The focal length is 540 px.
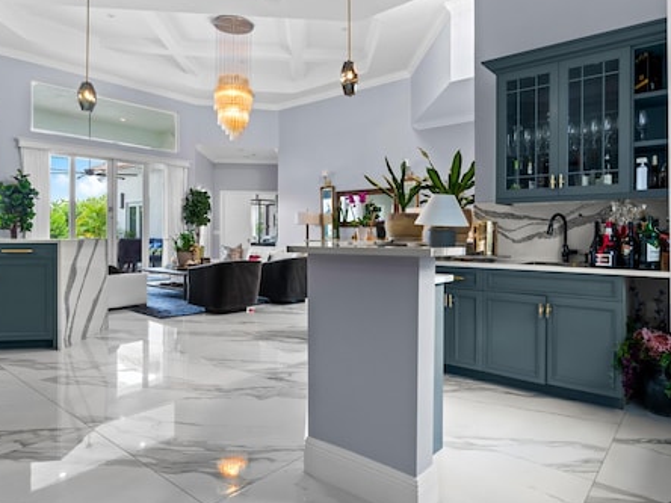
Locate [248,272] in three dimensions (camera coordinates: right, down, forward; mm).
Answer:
(-1175, 281, 7532)

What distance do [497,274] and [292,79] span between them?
720 cm

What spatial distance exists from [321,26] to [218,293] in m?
3.99

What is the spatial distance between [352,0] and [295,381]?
341 cm

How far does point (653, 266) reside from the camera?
3390mm

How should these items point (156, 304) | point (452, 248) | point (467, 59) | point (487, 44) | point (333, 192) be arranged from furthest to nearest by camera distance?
point (333, 192), point (156, 304), point (467, 59), point (487, 44), point (452, 248)

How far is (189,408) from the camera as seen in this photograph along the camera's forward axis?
11.9 ft

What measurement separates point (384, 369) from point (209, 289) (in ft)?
17.5

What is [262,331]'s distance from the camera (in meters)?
6.26

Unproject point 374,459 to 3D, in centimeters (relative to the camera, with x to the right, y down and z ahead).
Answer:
(17, 89, 236)

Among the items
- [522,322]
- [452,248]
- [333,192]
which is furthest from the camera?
[333,192]

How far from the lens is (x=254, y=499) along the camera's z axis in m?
2.40

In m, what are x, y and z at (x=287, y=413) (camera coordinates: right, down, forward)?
(-0.30, 1.02, 3.52)

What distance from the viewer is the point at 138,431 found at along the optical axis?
10.6ft

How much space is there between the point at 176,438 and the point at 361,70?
7129mm

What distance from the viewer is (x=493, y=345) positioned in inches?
156

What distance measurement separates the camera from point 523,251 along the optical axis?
14.3 feet

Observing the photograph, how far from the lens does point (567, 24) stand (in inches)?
158

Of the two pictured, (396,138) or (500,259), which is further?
(396,138)

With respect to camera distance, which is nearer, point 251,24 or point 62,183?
point 251,24

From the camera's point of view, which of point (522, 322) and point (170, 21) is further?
point (170, 21)

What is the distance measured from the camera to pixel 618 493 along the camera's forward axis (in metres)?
2.41

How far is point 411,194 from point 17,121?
7.58 meters
